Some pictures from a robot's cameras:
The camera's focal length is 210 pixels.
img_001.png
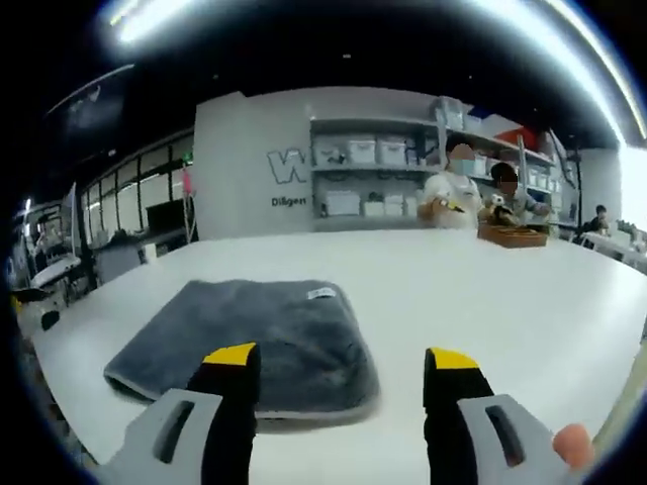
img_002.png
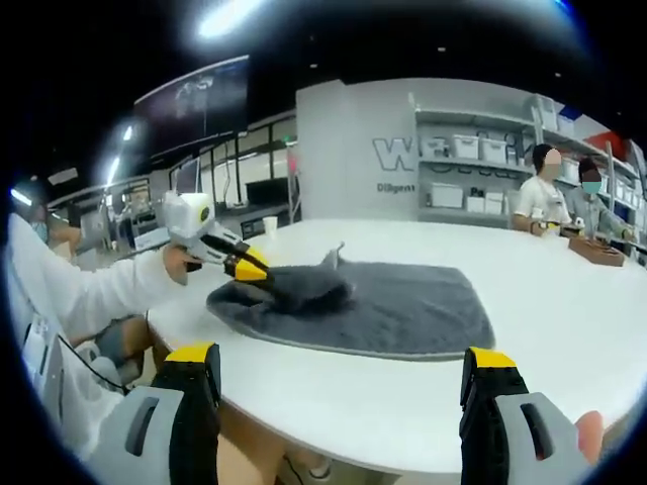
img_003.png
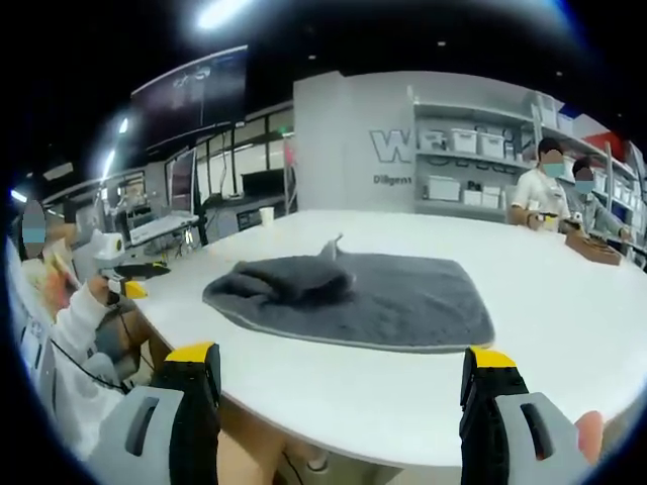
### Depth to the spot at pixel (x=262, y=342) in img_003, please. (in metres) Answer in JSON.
{"value_m": 0.28}

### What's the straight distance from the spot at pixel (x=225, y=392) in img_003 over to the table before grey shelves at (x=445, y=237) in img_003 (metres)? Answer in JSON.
{"value_m": 0.78}

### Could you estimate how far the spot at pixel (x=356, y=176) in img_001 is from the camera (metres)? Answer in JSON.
{"value_m": 2.67}

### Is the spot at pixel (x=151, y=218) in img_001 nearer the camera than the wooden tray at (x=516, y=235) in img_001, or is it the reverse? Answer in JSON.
{"value": "wooden tray at (x=516, y=235) in img_001"}

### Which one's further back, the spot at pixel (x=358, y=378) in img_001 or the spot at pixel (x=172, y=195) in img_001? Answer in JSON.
{"value": "spot at pixel (x=172, y=195) in img_001"}

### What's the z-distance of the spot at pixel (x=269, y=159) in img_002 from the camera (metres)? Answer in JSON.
{"value_m": 3.69}

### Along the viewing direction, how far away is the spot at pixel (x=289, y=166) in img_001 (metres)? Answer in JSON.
{"value_m": 2.60}

